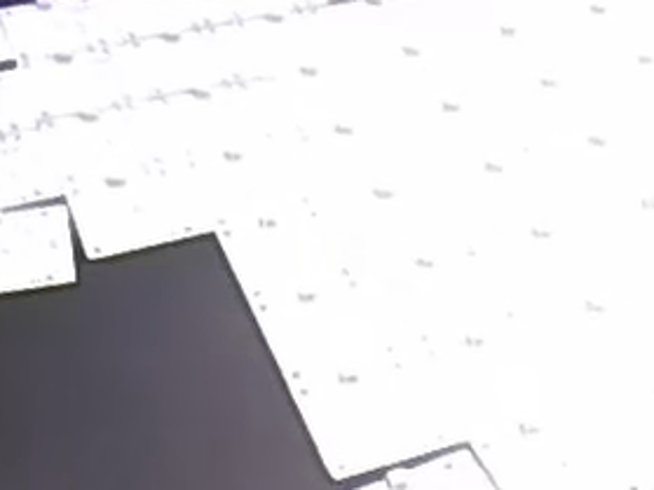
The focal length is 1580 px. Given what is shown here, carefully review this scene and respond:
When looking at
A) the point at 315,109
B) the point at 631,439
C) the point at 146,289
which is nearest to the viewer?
the point at 631,439

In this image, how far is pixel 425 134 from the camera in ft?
2.087

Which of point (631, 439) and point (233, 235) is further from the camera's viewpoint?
point (233, 235)

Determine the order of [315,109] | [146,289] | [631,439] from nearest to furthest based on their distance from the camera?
[631,439] → [146,289] → [315,109]

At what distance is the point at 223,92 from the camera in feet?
2.166

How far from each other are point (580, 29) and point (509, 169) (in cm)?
11.1

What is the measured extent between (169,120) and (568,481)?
0.790 feet

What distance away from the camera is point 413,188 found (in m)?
0.612

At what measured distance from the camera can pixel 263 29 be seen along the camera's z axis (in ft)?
2.284

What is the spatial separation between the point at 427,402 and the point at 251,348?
0.213 feet

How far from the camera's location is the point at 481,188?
61.3 cm

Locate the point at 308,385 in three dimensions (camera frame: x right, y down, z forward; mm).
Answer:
(-6, 47, 533)

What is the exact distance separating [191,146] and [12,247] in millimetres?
85

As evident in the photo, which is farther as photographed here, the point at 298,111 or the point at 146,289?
the point at 298,111

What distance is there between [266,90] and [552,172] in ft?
0.416

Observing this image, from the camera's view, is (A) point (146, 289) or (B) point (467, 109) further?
(B) point (467, 109)

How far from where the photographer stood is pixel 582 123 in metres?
0.642

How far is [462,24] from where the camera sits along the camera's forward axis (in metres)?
0.698

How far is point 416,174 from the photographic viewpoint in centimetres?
61.9

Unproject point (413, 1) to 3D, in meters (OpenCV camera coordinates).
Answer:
(0.039, -0.111, 0.713)

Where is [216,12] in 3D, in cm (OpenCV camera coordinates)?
(-4.9, -10.3, 70.6)

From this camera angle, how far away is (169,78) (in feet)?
2.191

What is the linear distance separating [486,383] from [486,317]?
0.109 ft
